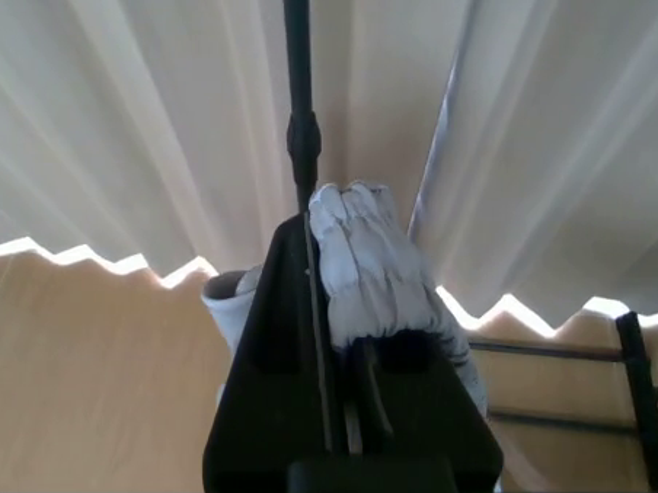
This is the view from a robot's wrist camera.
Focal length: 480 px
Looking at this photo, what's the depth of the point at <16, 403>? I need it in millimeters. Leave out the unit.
1170
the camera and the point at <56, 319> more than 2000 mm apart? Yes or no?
no
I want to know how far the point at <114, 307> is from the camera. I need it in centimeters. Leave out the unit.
129.2
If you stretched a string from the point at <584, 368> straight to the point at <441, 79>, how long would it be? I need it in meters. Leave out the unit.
0.906
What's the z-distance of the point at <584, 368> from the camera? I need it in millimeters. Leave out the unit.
1196
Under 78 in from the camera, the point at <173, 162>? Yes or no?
yes
